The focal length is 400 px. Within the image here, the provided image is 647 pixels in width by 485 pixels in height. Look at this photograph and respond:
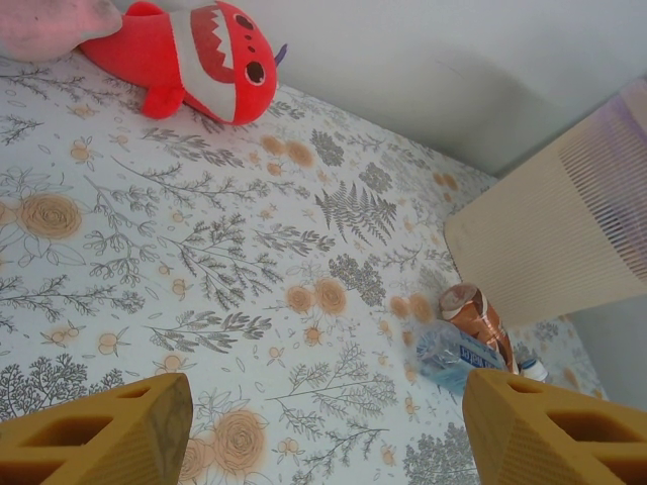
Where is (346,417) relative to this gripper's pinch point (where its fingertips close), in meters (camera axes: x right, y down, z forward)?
(0.023, 0.128, 0.275)

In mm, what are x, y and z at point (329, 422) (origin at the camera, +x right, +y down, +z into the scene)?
(9, 161, 355)

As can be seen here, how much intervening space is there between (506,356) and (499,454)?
0.480 m

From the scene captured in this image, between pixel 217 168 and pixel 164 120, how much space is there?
0.232 feet

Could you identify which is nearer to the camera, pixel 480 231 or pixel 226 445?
pixel 226 445

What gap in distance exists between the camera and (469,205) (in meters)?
0.628

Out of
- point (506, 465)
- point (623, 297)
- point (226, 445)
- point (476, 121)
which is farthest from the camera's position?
point (476, 121)

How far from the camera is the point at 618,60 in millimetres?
731

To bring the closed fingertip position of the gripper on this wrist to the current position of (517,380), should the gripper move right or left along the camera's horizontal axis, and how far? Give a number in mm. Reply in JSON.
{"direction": "right", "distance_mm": 39}

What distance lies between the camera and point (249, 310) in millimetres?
360

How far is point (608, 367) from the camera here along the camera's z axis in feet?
2.762

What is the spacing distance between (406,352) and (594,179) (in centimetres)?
30.1

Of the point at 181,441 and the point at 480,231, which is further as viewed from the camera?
the point at 480,231

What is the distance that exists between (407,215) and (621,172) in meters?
0.261

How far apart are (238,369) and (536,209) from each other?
1.404 feet

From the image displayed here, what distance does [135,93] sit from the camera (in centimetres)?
39.8

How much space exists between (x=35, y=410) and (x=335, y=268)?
29.5 centimetres

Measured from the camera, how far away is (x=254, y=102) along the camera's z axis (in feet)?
1.332

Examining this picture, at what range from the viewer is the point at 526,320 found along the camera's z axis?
563mm

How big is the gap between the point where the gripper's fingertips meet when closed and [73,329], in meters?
0.248

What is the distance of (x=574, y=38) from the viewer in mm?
664

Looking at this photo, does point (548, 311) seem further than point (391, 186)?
No

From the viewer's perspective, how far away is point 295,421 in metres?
0.337

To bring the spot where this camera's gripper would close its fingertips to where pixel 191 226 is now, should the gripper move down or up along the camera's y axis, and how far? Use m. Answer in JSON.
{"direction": "up", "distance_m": 0.049}

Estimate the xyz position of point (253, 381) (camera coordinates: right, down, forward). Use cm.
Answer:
(-5.5, 11.6, 33.1)

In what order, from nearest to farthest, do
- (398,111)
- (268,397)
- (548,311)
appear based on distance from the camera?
1. (268,397)
2. (548,311)
3. (398,111)

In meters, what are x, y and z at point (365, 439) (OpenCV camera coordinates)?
(0.043, 0.183, 0.370)
